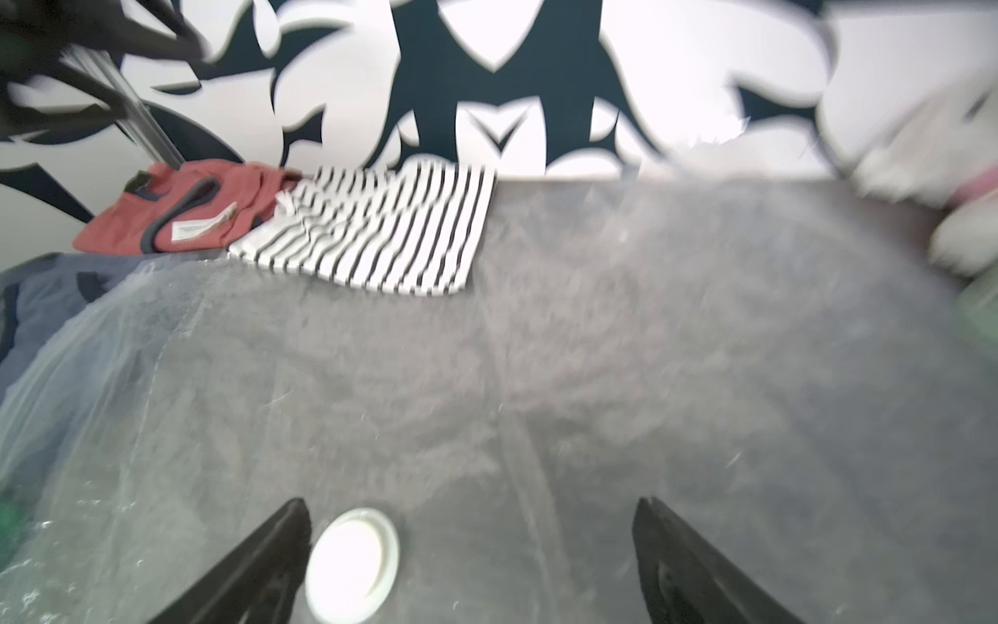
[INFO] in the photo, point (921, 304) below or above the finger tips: above
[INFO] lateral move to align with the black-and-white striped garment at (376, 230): left: 129 millimetres
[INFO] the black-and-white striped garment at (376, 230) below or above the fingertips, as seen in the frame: above
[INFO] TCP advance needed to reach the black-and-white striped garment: 342 millimetres
